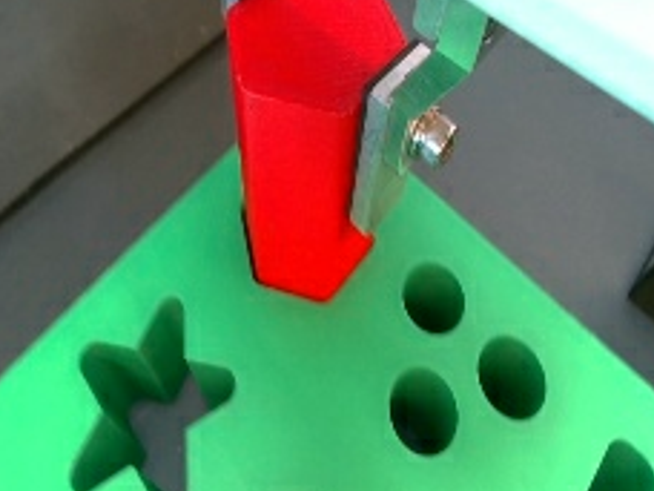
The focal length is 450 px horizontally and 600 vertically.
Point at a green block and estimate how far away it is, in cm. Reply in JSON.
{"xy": [443, 420], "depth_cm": 16.0}
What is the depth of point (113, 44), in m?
0.267
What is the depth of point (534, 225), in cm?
23.1
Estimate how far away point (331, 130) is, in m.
0.115
